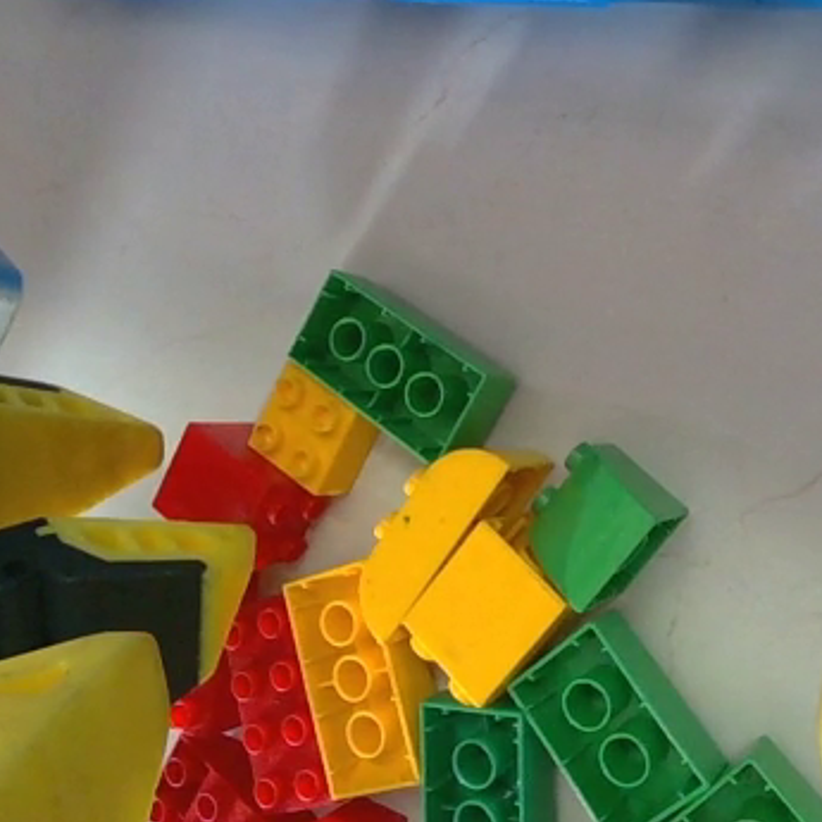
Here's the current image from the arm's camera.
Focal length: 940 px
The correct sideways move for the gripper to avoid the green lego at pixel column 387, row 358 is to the right.
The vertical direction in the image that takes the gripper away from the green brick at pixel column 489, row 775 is up.
